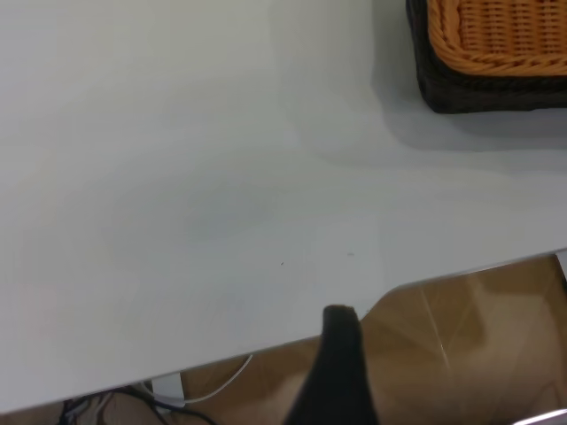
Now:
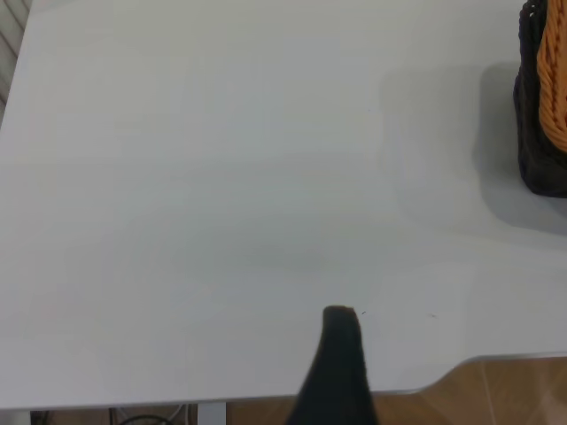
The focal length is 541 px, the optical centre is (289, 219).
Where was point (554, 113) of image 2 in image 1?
[443, 32]
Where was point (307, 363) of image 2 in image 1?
[238, 324]
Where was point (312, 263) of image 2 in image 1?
[227, 222]
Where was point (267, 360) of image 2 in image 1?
[197, 329]
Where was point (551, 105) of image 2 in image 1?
[440, 23]
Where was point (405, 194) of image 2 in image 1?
[311, 134]
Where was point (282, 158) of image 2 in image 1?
[177, 115]
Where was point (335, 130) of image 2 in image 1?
[229, 76]
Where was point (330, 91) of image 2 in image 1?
[216, 33]
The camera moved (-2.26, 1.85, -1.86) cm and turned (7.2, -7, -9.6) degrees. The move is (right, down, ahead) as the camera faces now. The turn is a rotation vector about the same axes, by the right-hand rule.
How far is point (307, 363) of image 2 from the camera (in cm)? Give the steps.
Same point in image 1: (238, 324)
Lens distortion: small
Corrected for the turn = (238, 324) rotated by (-7.2, 7, 9.6) degrees = (280, 391)
Shift in y = 391 - 363 = 28 px
Pixels from centre = 391 - 219 = 172 px
Depth = (focal length · move down - pixels from centre · move ahead) / shift = (541 · 1.85 - 172 · (-1.86)) / 28 = (1000.85 - (-319.92)) / 28 = 1320.77 / 28 = 47.2 cm
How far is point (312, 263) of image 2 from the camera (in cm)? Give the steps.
Same point in image 1: (227, 222)
Lens distortion: small
Corrected for the turn = (227, 222) rotated by (-7.2, 7, 9.6) degrees = (288, 285)
Shift in x = 288 - 312 = -24 px
Pixels from centre = 288 - 289 = -1 px
Depth = (focal length · move right - pixels from centre · move ahead) / shift = (541 · (-2.26) - (-1) · (-1.86)) / (-24) = (-1222.66 - 1.86) / (-24) = -1224.52 / (-24) = 51.0 cm
